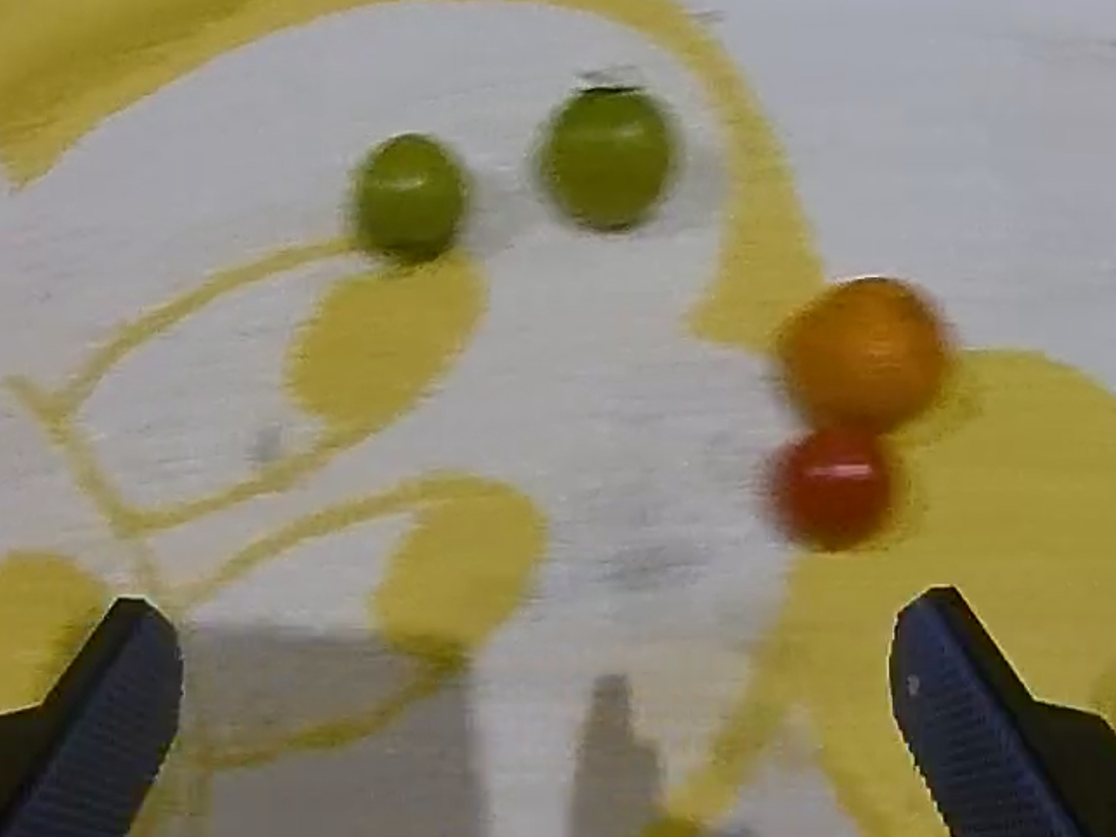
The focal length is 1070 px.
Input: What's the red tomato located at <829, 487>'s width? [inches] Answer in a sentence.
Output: The real width of the red tomato located at <829, 487> is roughly 1 inch.
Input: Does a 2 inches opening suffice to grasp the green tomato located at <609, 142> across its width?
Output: Yes.
